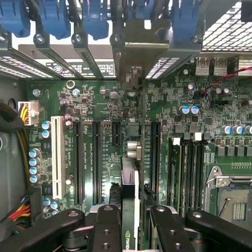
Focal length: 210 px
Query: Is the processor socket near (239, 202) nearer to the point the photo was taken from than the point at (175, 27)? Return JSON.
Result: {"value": false}
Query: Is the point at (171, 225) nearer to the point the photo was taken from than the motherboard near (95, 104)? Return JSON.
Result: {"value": true}
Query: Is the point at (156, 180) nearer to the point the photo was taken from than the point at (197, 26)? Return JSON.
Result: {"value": false}
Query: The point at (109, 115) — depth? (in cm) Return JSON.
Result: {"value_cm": 22.0}
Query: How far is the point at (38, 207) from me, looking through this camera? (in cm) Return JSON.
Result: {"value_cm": 21.4}
